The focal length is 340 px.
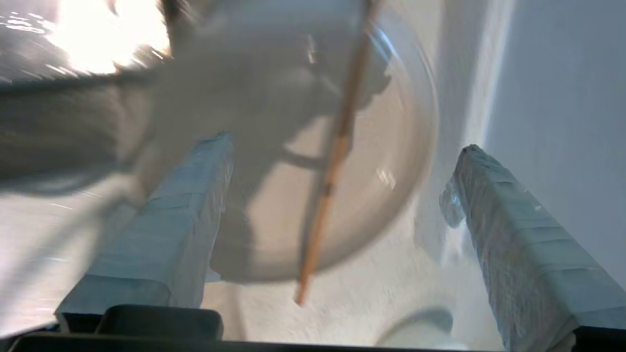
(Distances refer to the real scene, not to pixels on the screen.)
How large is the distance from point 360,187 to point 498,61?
13.8 cm

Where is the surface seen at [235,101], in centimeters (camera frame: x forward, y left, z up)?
(22.2, 5.0, 4.9)

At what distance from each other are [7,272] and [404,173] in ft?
0.910

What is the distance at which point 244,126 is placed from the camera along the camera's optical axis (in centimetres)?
22.8

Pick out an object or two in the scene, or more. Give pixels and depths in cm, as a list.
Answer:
- plate (391, 154): 26.4 cm

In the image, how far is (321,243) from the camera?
284mm

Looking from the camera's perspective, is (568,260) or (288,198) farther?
(288,198)

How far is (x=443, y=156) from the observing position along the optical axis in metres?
0.281

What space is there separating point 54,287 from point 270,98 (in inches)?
7.52

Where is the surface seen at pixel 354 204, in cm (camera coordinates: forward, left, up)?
(27.5, -3.3, -2.3)

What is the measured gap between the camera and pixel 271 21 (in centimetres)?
20.8

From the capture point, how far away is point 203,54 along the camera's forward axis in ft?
0.685

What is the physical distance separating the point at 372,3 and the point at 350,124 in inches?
3.12

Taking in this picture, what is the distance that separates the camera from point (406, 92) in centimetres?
24.9

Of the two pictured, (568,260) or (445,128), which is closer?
(568,260)

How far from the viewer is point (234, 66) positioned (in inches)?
8.45

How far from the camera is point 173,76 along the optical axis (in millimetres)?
211
